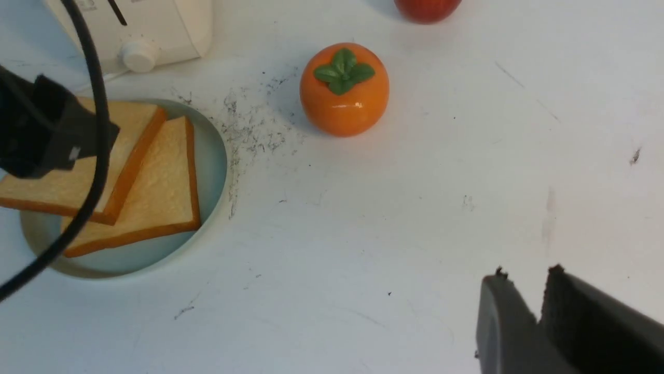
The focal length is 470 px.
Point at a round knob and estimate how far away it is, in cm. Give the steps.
Pixel: (139, 53)
Edge pixels: (139, 40), (139, 72)
Size in pixels = 72 - 40 = 32 px
Physical size ≈ 3.1 cm
Depth = focal length × physical size / size in pixels = 470 × 3.1 / 32 = 45.5 cm
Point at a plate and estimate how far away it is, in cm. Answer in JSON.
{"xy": [111, 263], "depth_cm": 40.2}
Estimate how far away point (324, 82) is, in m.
0.412
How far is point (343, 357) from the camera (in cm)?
35.1
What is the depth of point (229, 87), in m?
0.494
